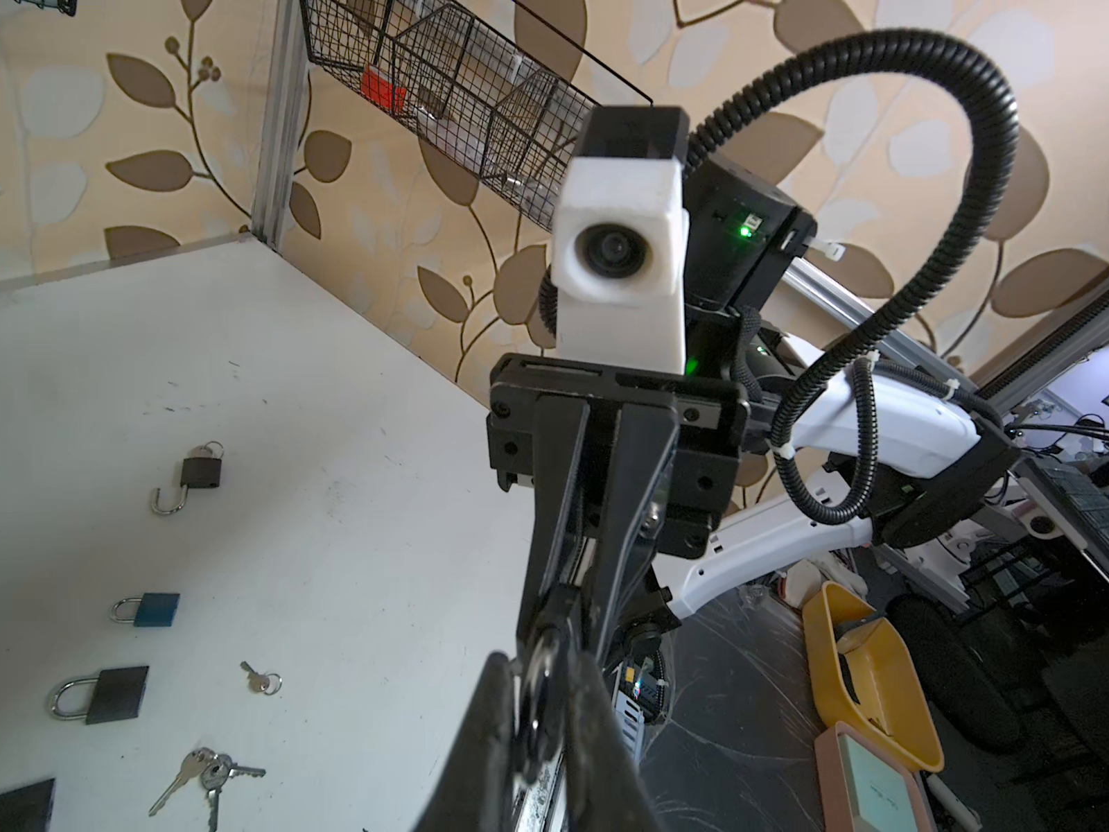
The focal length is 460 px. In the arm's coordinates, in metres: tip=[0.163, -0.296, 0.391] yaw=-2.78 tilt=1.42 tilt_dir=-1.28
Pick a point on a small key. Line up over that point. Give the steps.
Small key: pixel (200, 758)
Going straight down, the gripper lands at: (526, 697)
Error right in the picture ≈ -0.089 m
Error up in the picture ≈ 0.092 m (as if seen from straight overhead; perspective puts the point's pixel below the landing spot)
Picture right, in the arm's axes = (cos(yaw), sin(yaw)) = (cos(-2.78), sin(-2.78)) = (-0.935, -0.354)
Picture up, in the arm's axes = (-sin(yaw), cos(yaw)) = (0.354, -0.935)
Move = error right · picture right + error up · picture up = -0.089 · (-0.935, -0.354) + 0.092 · (0.354, -0.935) = (0.116, -0.055) m
New position = tip + move = (0.163, -0.296) + (0.116, -0.055) = (0.279, -0.351) m
Length of the move = √(0.116² + (-0.055)²) = 0.128 m
Already lined up (within 0.02 m)? 0.128 ≥ 0.02, so no
